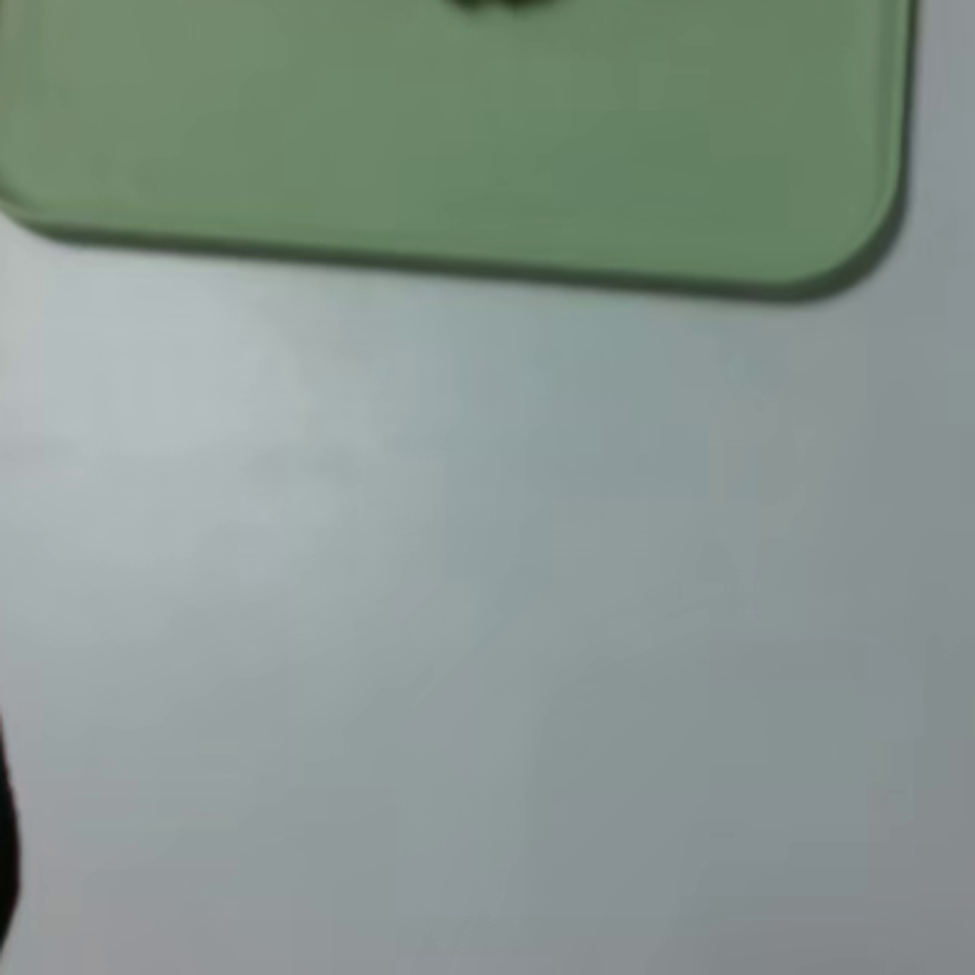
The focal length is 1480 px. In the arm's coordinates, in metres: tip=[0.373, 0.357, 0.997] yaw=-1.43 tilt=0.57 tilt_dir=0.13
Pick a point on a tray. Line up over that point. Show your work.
Tray: at (428, 116)
Spot straight below the gripper: (573, 686)
Error right in the image ≈ -0.037 m
Error up in the image ≈ 0.152 m
Image right, in the arm's axes = (cos(yaw), sin(yaw)) = (cos(-1.43), sin(-1.43)) = (0.140, -0.990)
Image up, in the arm's axes = (-sin(yaw), cos(yaw)) = (0.990, 0.140)
Move = error right × image right + error up × image up = -0.037 × (0.140, -0.990) + 0.152 × (0.990, 0.140) = (0.145, 0.058) m
New position = tip + move = (0.373, 0.357) + (0.145, 0.058) = (0.518, 0.415) m
Length of the move = √(0.145² + 0.058²) = 0.156 m
Lined up before moving (within 0.02 m)? 0.156 ≥ 0.02, so no
